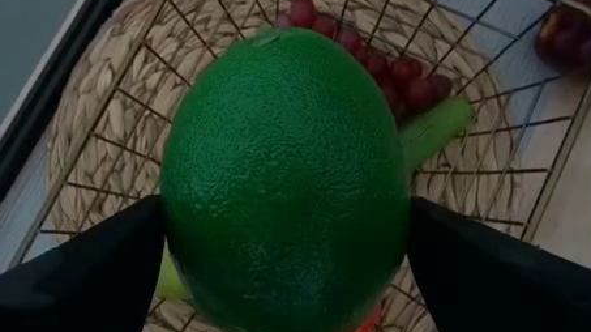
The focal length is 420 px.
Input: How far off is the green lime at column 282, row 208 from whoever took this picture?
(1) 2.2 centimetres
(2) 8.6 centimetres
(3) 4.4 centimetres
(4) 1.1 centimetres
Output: 2
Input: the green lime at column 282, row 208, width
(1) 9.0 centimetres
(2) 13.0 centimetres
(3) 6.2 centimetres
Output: 3
